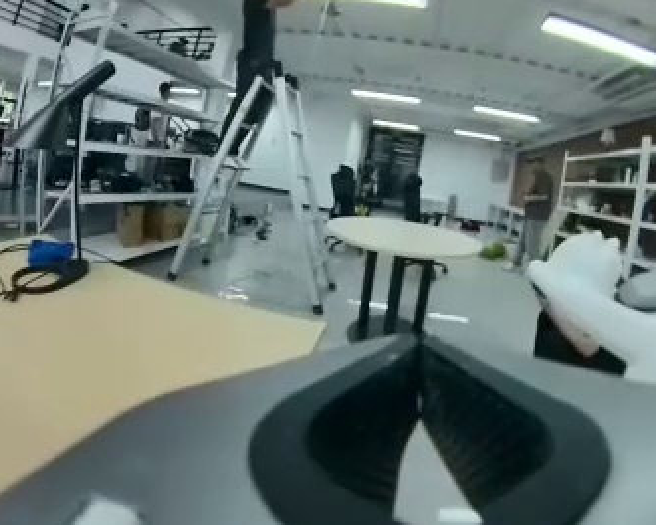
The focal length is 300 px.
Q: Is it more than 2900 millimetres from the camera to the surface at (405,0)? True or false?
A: False
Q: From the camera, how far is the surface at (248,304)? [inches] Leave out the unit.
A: 88.4
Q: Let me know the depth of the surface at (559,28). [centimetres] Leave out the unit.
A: 128.6
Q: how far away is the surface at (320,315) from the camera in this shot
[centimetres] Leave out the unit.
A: 218.7
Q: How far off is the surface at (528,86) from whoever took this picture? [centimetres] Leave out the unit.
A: 315.7
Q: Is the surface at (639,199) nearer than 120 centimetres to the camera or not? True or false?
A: False
